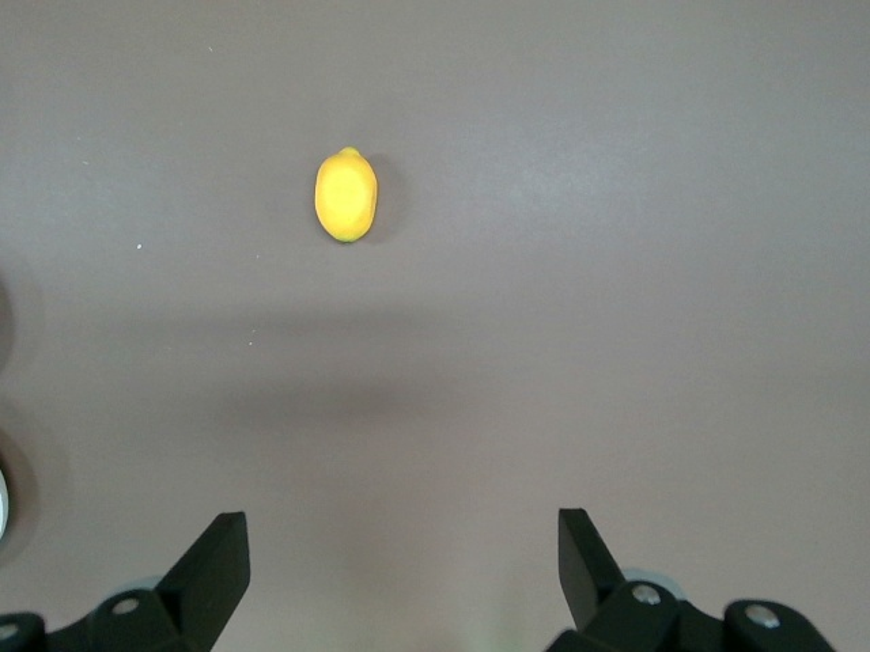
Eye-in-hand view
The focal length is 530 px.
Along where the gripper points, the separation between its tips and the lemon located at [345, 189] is 13.9 inches.
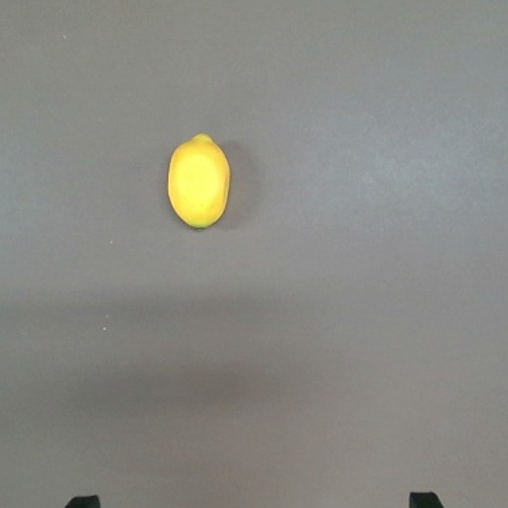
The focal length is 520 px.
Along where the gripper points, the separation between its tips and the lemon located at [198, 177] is 13.9 inches.
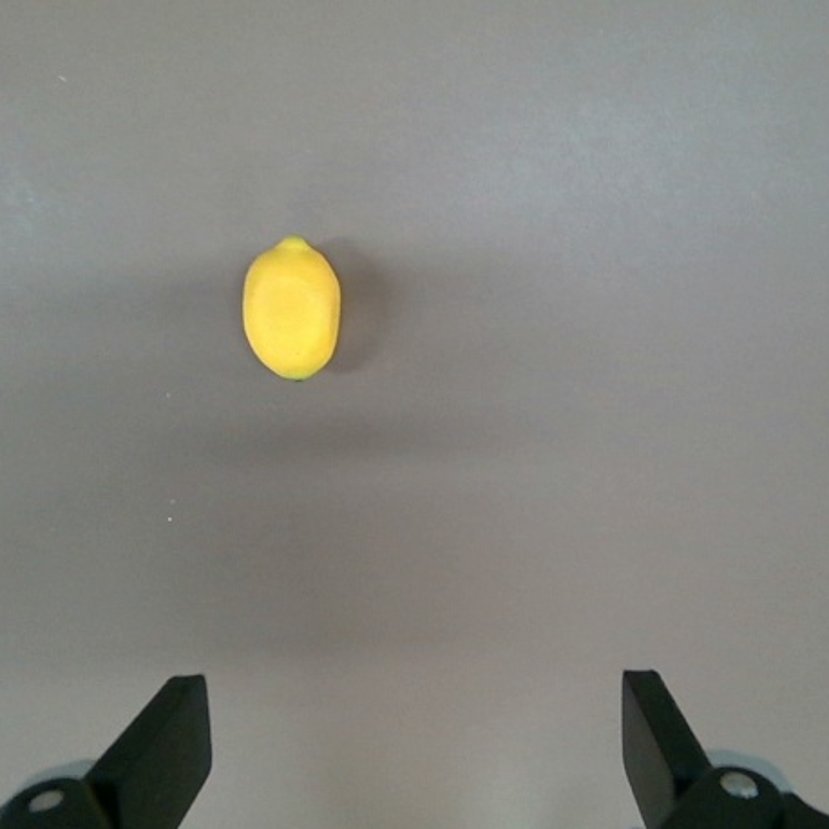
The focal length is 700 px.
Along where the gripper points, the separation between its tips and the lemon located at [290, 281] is 10.9 inches.
